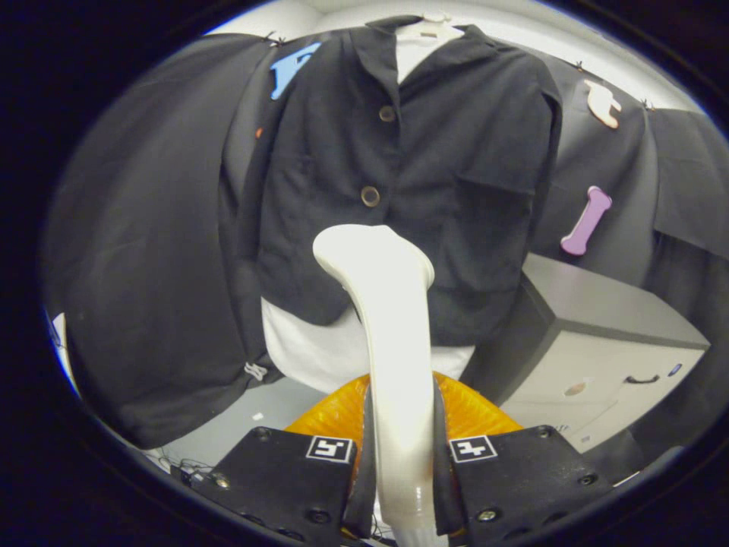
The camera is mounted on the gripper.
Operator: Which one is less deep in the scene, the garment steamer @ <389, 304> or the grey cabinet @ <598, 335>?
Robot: the garment steamer
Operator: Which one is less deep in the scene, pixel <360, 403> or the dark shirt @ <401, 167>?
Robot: pixel <360, 403>
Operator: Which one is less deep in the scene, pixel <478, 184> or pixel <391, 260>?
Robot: pixel <391, 260>
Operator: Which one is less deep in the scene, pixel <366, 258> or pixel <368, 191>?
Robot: pixel <366, 258>
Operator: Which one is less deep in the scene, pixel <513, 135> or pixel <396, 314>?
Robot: pixel <396, 314>
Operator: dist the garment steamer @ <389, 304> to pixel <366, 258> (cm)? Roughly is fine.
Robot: 3 centimeters
